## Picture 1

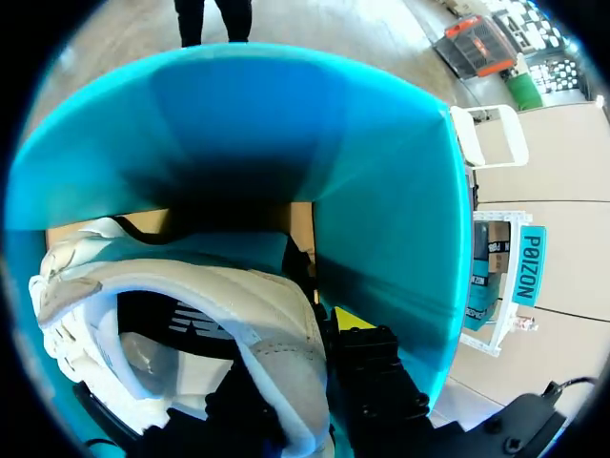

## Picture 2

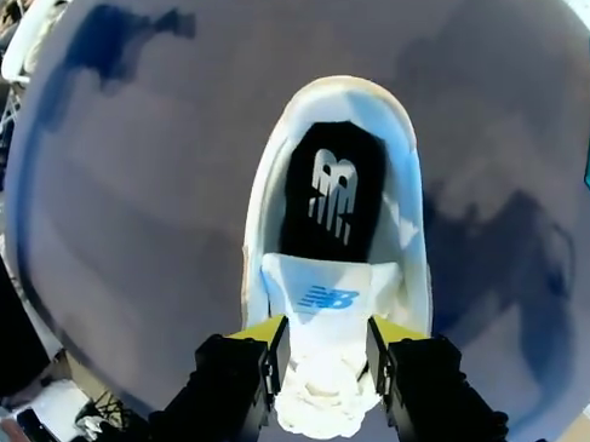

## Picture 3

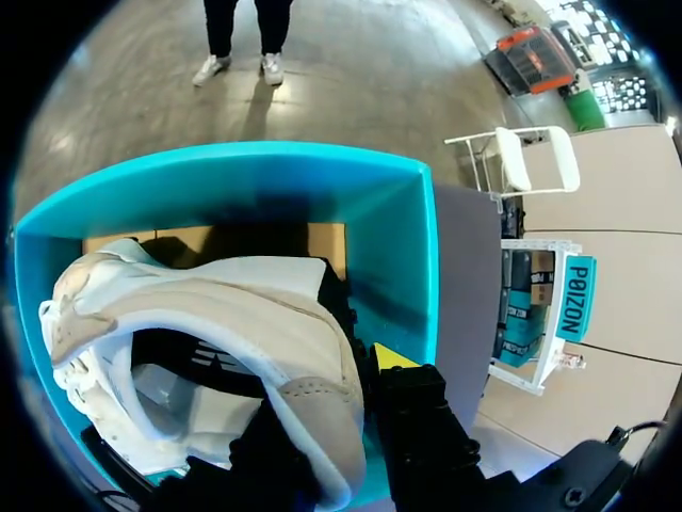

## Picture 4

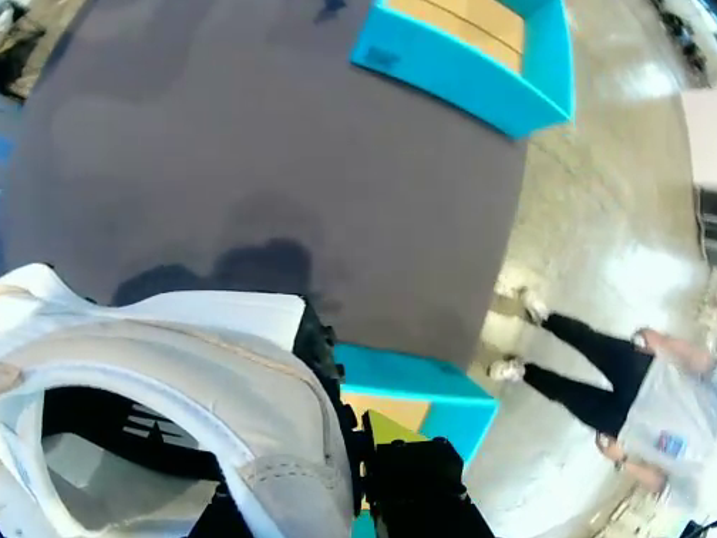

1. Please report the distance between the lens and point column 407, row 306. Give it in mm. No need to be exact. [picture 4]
435
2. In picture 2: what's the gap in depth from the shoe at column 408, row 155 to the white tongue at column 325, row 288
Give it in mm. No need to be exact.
22
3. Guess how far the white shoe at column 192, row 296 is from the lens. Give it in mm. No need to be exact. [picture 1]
59
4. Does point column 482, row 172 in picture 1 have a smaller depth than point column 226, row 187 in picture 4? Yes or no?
No
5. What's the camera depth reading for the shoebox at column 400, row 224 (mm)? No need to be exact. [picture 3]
144
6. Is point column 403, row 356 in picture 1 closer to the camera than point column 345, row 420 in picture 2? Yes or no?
Yes
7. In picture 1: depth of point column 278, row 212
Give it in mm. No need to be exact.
167
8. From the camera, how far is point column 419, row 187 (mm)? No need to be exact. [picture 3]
121
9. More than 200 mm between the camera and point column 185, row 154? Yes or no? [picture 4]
Yes
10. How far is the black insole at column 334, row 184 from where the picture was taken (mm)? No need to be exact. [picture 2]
158
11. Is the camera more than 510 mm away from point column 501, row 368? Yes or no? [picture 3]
Yes
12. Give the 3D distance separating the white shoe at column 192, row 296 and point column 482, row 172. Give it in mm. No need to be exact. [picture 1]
2206
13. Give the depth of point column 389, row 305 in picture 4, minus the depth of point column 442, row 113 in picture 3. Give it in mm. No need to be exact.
-875
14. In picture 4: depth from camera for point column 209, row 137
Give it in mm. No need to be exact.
344
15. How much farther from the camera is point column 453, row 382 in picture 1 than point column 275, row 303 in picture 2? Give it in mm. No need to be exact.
1045
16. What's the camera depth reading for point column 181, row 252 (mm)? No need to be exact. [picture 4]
354
